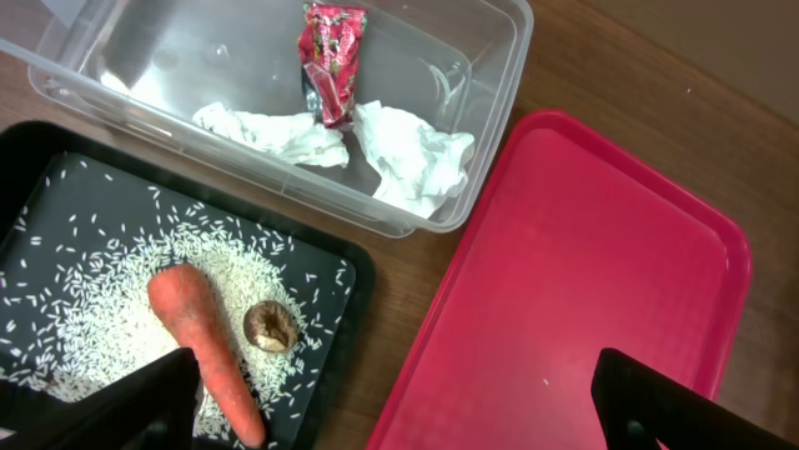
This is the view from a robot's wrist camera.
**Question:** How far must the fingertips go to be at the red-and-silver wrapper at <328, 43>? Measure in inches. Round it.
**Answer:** It's 13 in.

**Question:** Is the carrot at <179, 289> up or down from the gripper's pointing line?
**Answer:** It's down in the gripper's frame.

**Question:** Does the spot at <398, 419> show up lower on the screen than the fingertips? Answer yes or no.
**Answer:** Yes.

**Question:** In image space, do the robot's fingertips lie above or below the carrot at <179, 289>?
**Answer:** The robot's fingertips appear below the carrot at <179, 289> in the frame.

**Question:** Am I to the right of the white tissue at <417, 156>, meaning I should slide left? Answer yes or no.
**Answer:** No.

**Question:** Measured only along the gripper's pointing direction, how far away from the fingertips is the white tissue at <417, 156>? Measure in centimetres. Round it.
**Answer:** 23 cm.

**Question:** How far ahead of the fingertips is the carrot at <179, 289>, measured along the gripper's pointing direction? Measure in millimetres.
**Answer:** Approx. 158 mm.

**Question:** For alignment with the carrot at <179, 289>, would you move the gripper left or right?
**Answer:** left

